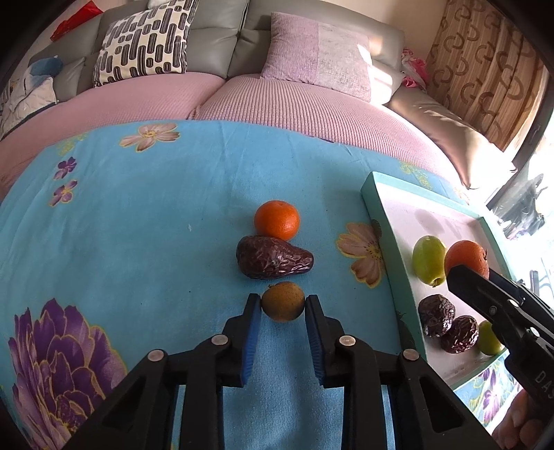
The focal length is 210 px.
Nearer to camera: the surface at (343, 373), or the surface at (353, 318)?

surface at (343, 373)

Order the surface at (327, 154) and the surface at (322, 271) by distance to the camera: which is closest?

surface at (322, 271)

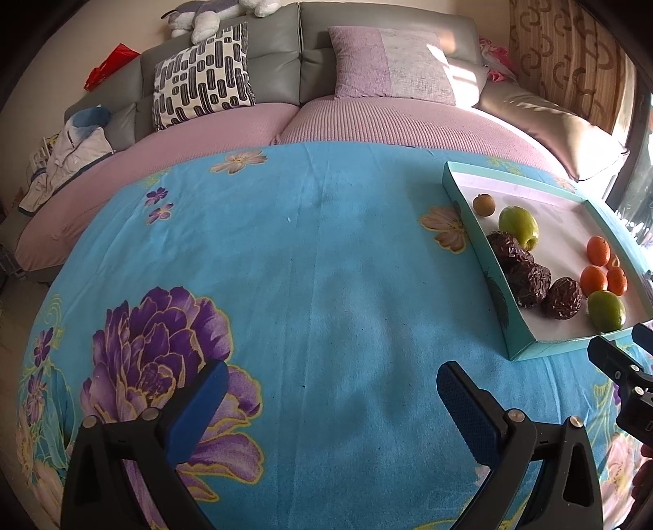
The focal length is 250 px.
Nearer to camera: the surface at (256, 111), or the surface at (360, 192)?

surface at (360, 192)

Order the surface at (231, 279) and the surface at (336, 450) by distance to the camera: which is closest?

surface at (336, 450)

